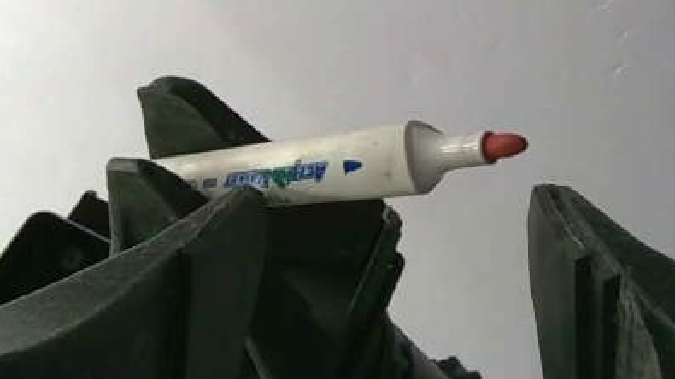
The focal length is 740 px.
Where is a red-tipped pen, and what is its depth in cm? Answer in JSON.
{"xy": [310, 169], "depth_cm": 13.6}
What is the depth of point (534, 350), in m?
0.68
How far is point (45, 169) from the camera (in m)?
0.80
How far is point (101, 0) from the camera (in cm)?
76.9
